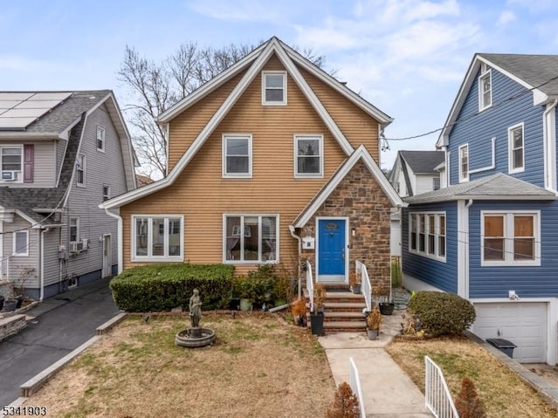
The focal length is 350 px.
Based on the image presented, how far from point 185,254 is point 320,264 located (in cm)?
472

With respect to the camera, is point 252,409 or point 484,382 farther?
point 484,382

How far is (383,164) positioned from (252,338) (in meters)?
40.6

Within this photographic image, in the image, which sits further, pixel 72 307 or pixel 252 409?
pixel 72 307

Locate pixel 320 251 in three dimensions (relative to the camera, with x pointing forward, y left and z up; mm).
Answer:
(11412, -1345, -1403)

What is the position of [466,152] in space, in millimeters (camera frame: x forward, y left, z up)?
(16208, -8745, 2644)

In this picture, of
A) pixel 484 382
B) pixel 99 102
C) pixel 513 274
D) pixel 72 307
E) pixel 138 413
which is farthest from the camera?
pixel 99 102

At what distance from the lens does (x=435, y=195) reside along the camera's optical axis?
42.0 feet

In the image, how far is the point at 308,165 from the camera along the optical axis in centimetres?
1276

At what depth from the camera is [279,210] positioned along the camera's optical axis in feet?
41.0

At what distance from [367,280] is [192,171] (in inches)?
275

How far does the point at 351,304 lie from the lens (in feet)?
33.3

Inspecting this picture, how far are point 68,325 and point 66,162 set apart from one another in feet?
25.2

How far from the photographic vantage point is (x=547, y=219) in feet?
35.1

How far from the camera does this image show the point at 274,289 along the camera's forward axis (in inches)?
460

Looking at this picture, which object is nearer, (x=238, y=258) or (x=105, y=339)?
(x=105, y=339)

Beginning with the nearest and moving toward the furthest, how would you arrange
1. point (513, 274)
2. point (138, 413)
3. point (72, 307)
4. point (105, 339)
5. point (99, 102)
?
point (138, 413) < point (105, 339) < point (513, 274) < point (72, 307) < point (99, 102)

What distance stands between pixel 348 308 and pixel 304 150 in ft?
19.1

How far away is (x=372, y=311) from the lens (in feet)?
29.8

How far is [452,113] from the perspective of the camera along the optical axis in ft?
54.7

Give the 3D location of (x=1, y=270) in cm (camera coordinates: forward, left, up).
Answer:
(1309, 1043, -233)

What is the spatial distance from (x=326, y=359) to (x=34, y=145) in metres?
14.5

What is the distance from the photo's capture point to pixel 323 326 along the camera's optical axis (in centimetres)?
937
